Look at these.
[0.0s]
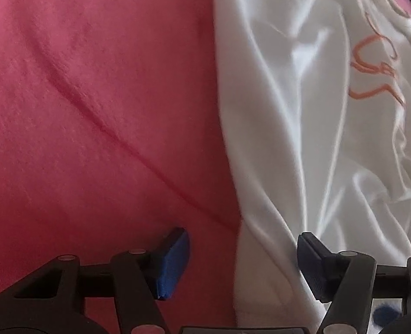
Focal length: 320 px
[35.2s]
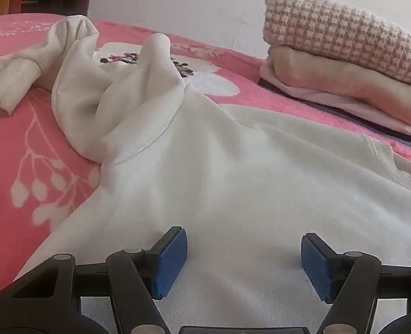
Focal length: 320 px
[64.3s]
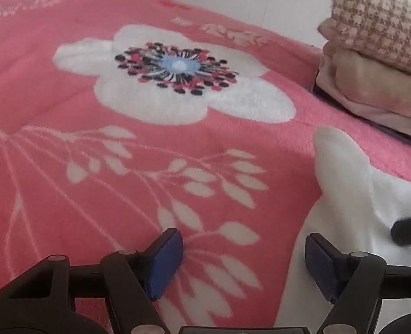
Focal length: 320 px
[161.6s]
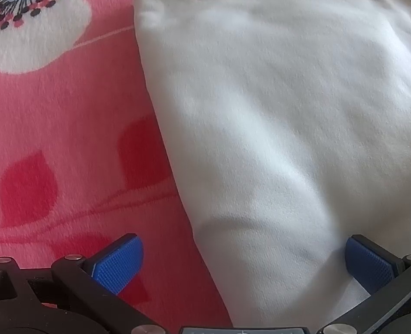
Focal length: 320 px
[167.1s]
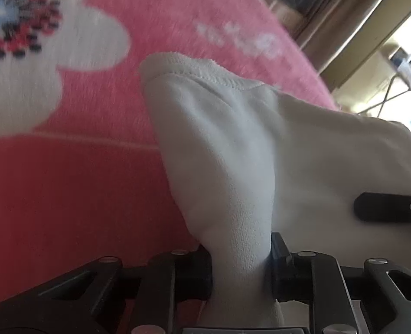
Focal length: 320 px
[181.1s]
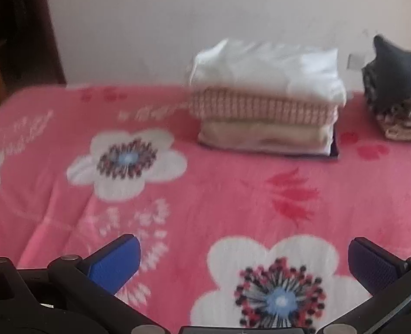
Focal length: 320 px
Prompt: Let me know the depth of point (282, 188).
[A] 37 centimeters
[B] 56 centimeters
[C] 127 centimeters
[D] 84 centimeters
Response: B

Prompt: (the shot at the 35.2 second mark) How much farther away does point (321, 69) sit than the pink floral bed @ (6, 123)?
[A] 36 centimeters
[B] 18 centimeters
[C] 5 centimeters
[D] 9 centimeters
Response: B

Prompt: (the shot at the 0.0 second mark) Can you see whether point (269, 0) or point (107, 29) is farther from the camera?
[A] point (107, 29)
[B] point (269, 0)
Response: B

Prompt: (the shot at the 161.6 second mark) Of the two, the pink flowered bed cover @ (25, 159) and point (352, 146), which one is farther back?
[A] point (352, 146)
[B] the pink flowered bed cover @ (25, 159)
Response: B

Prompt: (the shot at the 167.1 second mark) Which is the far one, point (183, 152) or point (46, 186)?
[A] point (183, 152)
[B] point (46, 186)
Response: B

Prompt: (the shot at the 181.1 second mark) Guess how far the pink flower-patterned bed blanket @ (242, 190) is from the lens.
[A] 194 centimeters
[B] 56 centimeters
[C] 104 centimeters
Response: B

